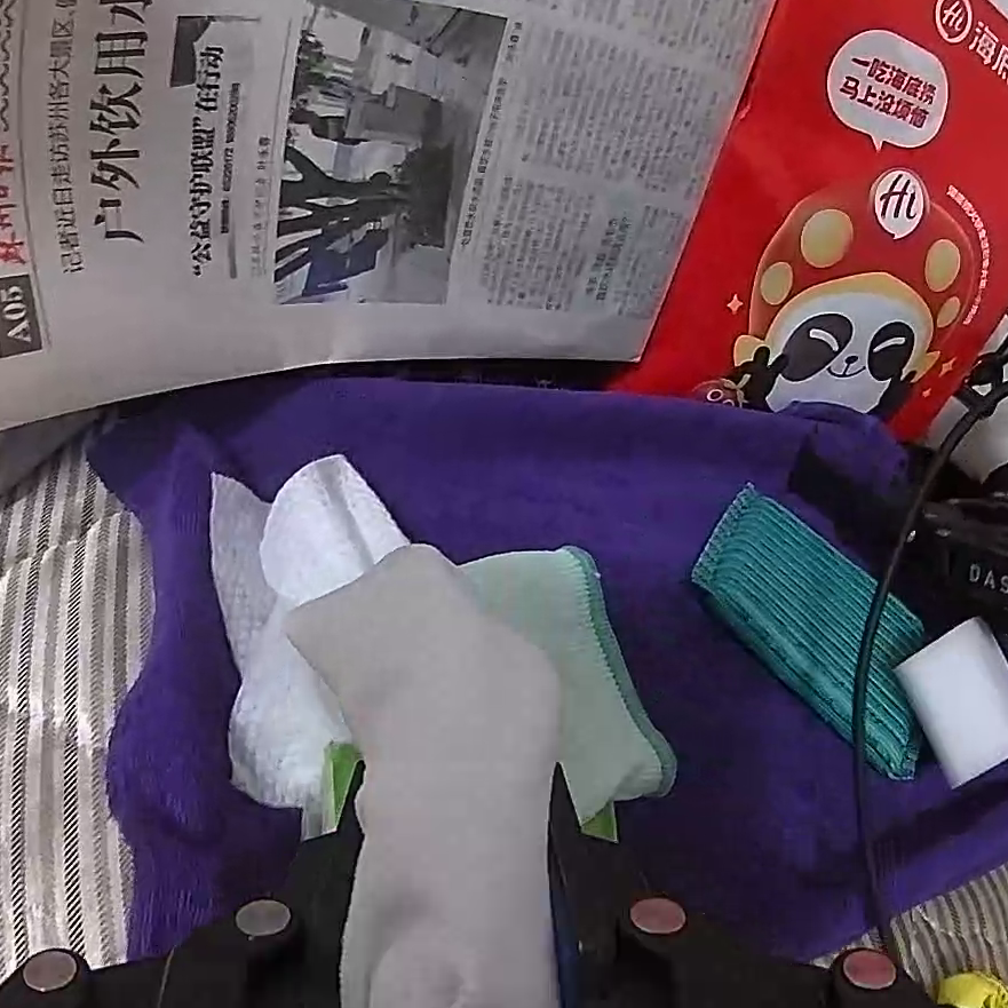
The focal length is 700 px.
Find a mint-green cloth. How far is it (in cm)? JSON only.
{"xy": [582, 658], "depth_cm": 14.7}
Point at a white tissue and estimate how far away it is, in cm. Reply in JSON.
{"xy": [296, 544], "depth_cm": 18.8}
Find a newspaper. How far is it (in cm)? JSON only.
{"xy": [296, 97], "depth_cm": 16.1}
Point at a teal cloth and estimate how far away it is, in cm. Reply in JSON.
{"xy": [800, 635], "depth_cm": 23.1}
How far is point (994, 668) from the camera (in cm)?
21.4
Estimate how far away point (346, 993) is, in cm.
7.2
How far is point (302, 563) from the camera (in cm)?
18.6
